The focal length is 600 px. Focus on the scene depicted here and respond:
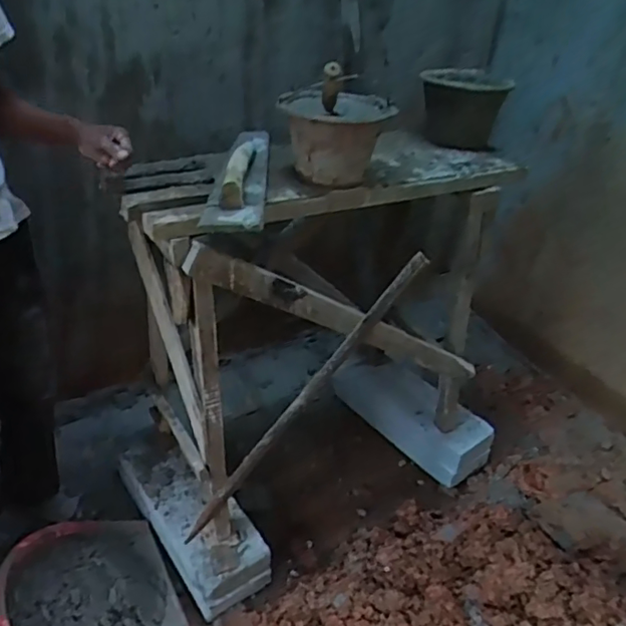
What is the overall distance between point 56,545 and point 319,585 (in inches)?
27.40

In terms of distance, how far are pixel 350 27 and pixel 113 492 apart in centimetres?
150.3

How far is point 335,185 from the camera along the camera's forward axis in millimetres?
1285

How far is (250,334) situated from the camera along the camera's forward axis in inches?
90.37

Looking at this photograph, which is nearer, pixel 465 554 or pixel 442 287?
pixel 465 554

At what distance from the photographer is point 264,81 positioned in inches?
70.29

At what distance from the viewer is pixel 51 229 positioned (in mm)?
1627

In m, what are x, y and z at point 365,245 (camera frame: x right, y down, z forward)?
(0.181, -0.233, 2.063)

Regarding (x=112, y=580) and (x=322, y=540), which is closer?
(x=112, y=580)

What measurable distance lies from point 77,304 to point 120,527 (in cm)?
65.4

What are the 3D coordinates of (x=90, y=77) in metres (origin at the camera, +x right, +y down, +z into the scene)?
(-0.566, -0.600, 1.529)

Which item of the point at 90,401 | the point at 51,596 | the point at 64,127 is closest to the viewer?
the point at 64,127

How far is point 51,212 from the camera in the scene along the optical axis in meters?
1.60

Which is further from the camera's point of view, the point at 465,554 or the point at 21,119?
the point at 465,554

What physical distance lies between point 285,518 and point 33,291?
950 millimetres

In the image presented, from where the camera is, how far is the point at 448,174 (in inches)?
55.19

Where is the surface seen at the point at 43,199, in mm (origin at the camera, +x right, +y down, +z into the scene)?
(-708, -299, 1577)

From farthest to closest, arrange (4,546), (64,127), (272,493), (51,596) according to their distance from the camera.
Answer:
(272,493) > (4,546) > (51,596) > (64,127)

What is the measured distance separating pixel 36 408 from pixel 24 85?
80.2 cm

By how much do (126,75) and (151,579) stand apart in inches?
50.85

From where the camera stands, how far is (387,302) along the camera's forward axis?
55.61 inches

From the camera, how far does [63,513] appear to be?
5.514ft

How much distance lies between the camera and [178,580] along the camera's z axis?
1.54 meters
